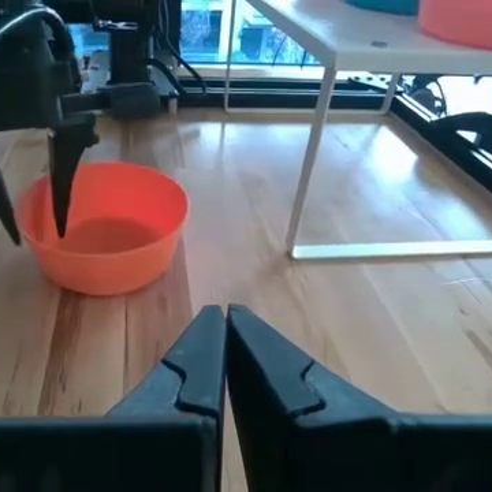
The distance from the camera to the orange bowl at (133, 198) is 0.357 metres.
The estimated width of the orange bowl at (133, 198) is 0.110 metres.
